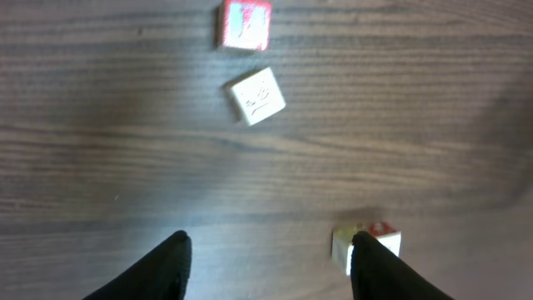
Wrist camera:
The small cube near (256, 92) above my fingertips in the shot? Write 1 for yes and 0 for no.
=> 1.
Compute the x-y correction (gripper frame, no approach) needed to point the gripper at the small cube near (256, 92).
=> It's 0.7 cm left and 2.6 cm up in the gripper's frame.
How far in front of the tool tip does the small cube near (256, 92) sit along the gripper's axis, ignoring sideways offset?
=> Estimated 11.3 cm.
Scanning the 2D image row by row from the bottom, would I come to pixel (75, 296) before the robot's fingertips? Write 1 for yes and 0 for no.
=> 1.
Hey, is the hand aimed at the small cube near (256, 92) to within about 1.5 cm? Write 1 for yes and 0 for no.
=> 0
